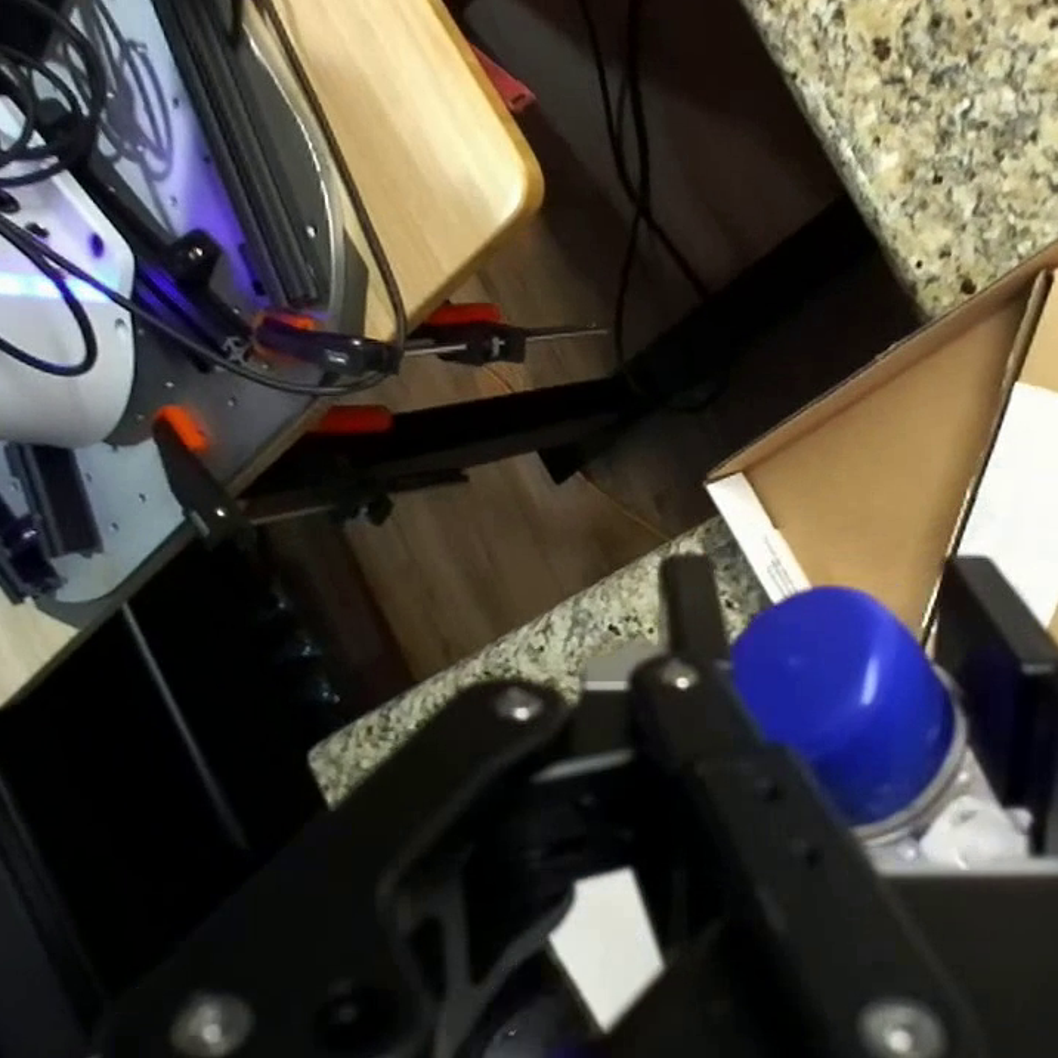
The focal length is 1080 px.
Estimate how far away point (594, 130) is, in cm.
159.0
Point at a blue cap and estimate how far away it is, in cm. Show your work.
Location: (835, 677)
Opposite edges: (767, 610), (931, 779)
Span in pixels = sqrt((931 - 767)^2 + (779 - 610)^2) = 235 px
Physical span: about 3.6 cm
Depth = focal length * physical span / span in pixels = 1080 * 3.6 / 235 = 16.5 cm
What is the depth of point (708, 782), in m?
0.10
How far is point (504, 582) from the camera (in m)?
1.82
